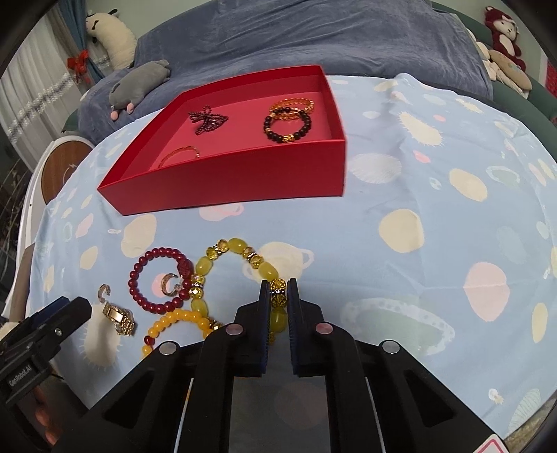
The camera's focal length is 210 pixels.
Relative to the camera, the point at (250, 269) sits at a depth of 13.7 centimeters.
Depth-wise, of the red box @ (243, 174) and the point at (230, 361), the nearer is the point at (230, 361).
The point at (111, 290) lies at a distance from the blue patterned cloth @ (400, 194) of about 25.9 centimeters.
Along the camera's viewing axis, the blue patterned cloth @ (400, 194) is 14.6 centimeters out.
